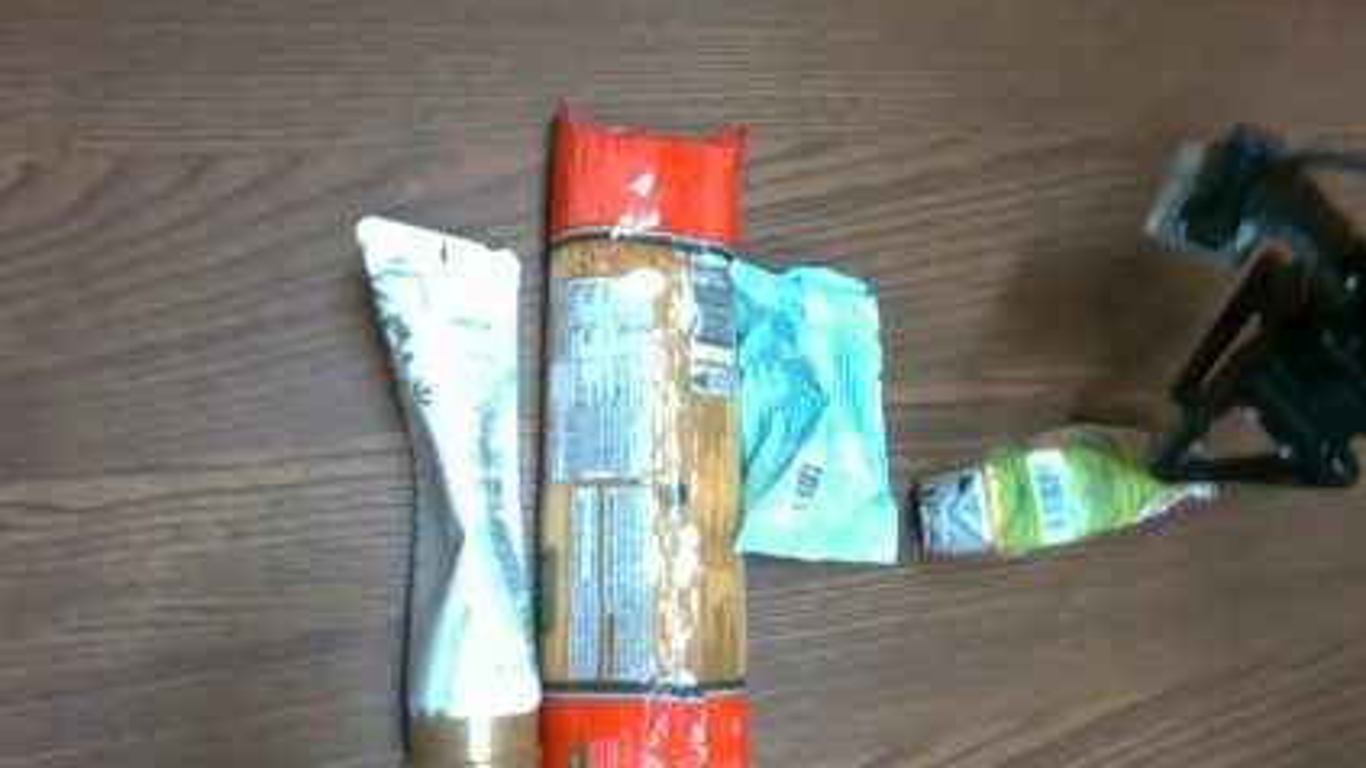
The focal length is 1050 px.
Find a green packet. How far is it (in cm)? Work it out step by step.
Location: (1064, 485)
Opposite edges: (923, 529), (1145, 461)
Span in pixels = √((1145 - 923)² + (529 - 461)²) = 232 px
Physical span ≈ 10.2 cm
Depth = focal length × physical span / span in pixels = 1050 × 10.2 / 232 = 46.2 cm
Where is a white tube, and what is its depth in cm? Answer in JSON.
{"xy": [447, 285], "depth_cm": 39.9}
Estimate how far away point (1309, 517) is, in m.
0.555
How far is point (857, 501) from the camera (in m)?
0.447
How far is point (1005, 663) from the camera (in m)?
0.490
